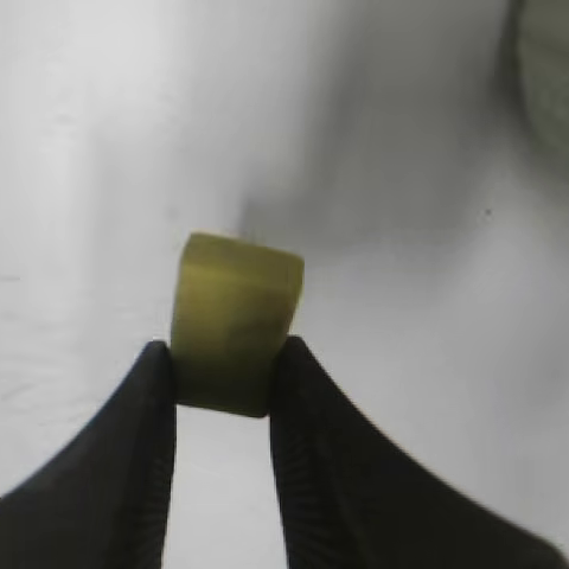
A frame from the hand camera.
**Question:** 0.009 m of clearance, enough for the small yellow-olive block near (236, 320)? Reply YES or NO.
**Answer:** NO.

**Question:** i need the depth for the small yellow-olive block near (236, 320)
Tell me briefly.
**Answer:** Close to 0.107 m.

